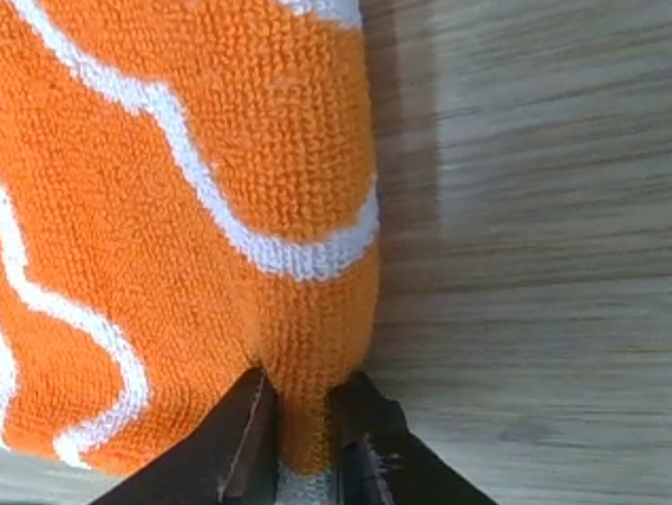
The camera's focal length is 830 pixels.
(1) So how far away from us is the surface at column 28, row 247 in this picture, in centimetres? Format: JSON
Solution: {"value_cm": 15.2}
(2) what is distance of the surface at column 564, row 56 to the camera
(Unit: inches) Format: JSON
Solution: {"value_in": 4.4}
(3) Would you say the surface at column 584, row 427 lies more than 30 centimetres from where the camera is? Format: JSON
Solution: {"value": false}
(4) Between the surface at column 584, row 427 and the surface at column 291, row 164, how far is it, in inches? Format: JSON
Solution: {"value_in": 2.4}
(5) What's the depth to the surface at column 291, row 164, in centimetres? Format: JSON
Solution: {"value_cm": 11.7}
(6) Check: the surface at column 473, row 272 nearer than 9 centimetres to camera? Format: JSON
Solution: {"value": false}
